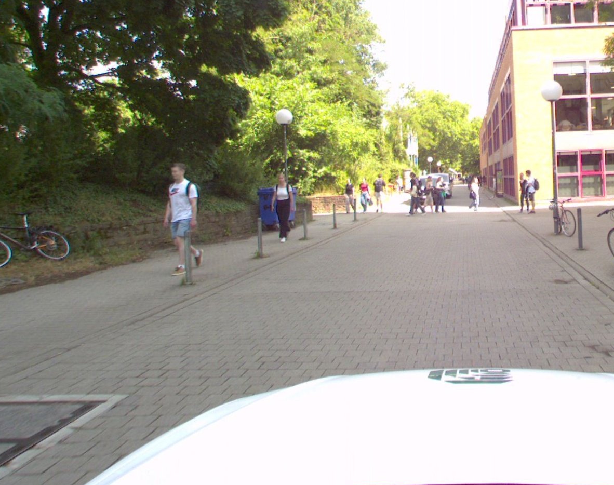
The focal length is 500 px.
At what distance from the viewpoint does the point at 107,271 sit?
10494 millimetres

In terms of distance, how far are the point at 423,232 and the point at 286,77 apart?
59.2 ft

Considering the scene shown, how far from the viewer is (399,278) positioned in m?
8.07

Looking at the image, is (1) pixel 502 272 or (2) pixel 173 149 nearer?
(1) pixel 502 272

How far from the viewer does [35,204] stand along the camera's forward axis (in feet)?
40.2

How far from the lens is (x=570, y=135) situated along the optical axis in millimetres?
22900

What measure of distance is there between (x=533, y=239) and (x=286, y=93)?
1764 centimetres

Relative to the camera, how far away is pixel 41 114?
30.9 ft

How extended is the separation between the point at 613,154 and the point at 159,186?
23449 millimetres

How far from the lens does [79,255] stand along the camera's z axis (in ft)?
38.1

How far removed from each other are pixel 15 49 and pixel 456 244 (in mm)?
9035

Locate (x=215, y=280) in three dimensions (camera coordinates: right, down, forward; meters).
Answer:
(-1.30, 0.56, 8.92)

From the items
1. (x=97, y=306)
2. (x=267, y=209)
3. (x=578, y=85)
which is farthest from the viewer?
(x=578, y=85)

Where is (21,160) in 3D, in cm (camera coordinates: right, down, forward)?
(-474, -151, 1073)

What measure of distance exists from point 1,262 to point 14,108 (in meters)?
2.60

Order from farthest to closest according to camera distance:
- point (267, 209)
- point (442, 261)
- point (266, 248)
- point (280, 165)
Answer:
1. point (280, 165)
2. point (267, 209)
3. point (266, 248)
4. point (442, 261)

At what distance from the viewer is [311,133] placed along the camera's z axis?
81.0 ft

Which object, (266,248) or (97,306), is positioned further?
(266,248)

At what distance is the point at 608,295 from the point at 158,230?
10.7m

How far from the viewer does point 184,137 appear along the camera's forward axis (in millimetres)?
14769

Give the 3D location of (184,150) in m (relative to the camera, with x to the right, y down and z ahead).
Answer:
(-3.09, -2.51, 15.22)

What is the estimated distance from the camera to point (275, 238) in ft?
48.9

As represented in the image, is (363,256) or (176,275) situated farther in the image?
(363,256)
